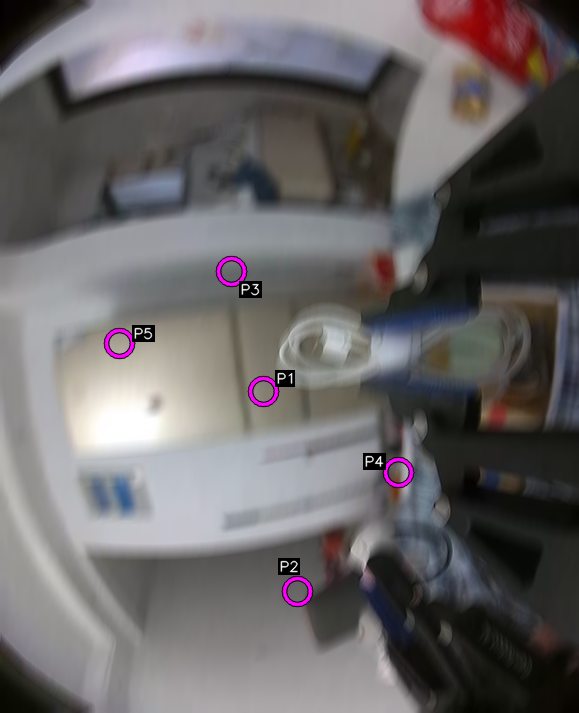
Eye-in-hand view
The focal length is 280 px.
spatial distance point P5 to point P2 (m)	2.94
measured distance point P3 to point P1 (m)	0.70
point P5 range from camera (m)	0.92
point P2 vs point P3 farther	point P2
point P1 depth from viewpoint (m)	1.09
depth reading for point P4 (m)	1.68
